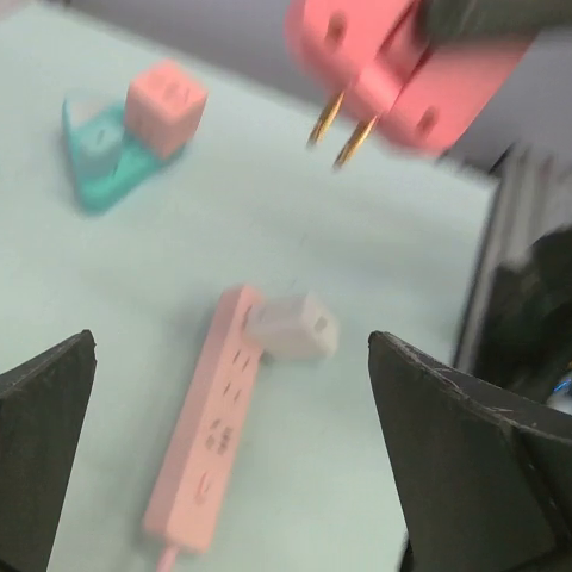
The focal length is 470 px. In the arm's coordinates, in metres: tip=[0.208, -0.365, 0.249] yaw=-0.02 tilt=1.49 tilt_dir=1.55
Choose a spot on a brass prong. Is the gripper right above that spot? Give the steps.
Brass prong: at (364, 130)
Spot straight below the gripper: (202, 487)
Error right in the image ≈ 0.039 m
Error up in the image ≈ 0.056 m
Image right, in the arm's axes = (cos(yaw), sin(yaw)) = (cos(-0.02), sin(-0.02)) = (1.000, -0.020)
Image up, in the arm's axes = (-sin(yaw), cos(yaw)) = (0.020, 1.000)
Move = error right × image right + error up × image up = 0.039 × (1.000, -0.020) + 0.056 × (0.020, 1.000) = (0.040, 0.055) m
New position = tip + move = (0.208, -0.365) + (0.040, 0.055) = (0.248, -0.310) m
Distance to move = √(0.040² + 0.055²) = 0.068 m
Lined up (within 0.02 m)? 0.068 ≥ 0.02, so no
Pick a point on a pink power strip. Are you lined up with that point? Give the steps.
Pink power strip: at (191, 485)
Spot straight below the gripper: (202, 487)
Error right in the image ≈ -0.008 m
Error up in the image ≈ 0.000 m
Image right, in the arm's axes = (cos(yaw), sin(yaw)) = (cos(-0.02), sin(-0.02)) = (1.000, -0.020)
Image up, in the arm's axes = (-sin(yaw), cos(yaw)) = (0.020, 1.000)
Move = error right × image right + error up × image up = -0.008 × (1.000, -0.020) + 0.000 × (0.020, 1.000) = (-0.008, 0.000) m
New position = tip + move = (0.208, -0.365) + (-0.008, 0.000) = (0.200, -0.365) m
Distance to move = √((-0.008)² + 0.000²) = 0.008 m
Lined up (within 0.02 m)? 0.008 < 0.02, so yes
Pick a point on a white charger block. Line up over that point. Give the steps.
White charger block: at (294, 327)
Spot straight below the gripper: (202, 487)
Error right in the image ≈ 0.064 m
Error up in the image ≈ 0.108 m
Image right, in the arm's axes = (cos(yaw), sin(yaw)) = (cos(-0.02), sin(-0.02)) = (1.000, -0.020)
Image up, in the arm's axes = (-sin(yaw), cos(yaw)) = (0.020, 1.000)
Move = error right × image right + error up × image up = 0.064 × (1.000, -0.020) + 0.108 × (0.020, 1.000) = (0.066, 0.107) m
New position = tip + move = (0.208, -0.365) + (0.066, 0.107) = (0.274, -0.258) m
Distance to move = √(0.066² + 0.107²) = 0.126 m
Already lined up (within 0.02 m)? 0.126 ≥ 0.02, so no
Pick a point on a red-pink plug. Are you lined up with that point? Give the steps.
Red-pink plug: at (405, 89)
Spot straight below the gripper: (202, 487)
Error right in the image ≈ 0.047 m
Error up in the image ≈ 0.056 m
Image right, in the arm's axes = (cos(yaw), sin(yaw)) = (cos(-0.02), sin(-0.02)) = (1.000, -0.020)
Image up, in the arm's axes = (-sin(yaw), cos(yaw)) = (0.020, 1.000)
Move = error right × image right + error up × image up = 0.047 × (1.000, -0.020) + 0.056 × (0.020, 1.000) = (0.048, 0.055) m
New position = tip + move = (0.208, -0.365) + (0.048, 0.055) = (0.256, -0.310) m
Distance to move = √(0.048² + 0.055²) = 0.073 m
Lined up (within 0.02 m)? 0.073 ≥ 0.02, so no
